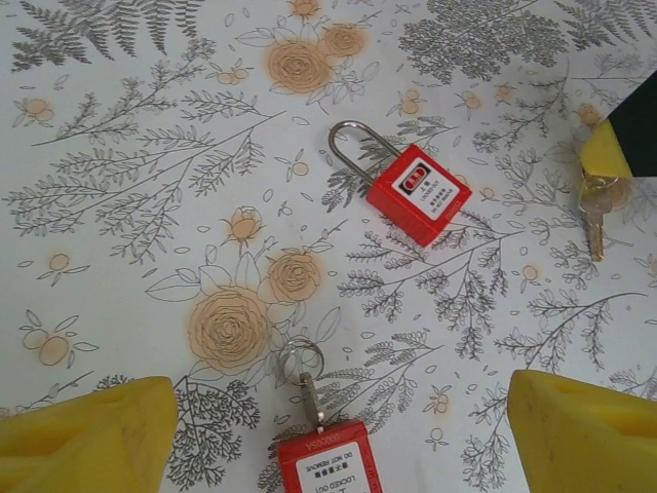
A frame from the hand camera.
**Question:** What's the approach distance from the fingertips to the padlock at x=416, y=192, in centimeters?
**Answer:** 14.0

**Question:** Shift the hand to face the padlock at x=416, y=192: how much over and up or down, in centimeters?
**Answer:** right: 4.4, then up: 0.3

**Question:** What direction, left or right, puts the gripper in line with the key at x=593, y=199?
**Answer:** right

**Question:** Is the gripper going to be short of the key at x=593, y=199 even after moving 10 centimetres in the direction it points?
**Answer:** Yes.

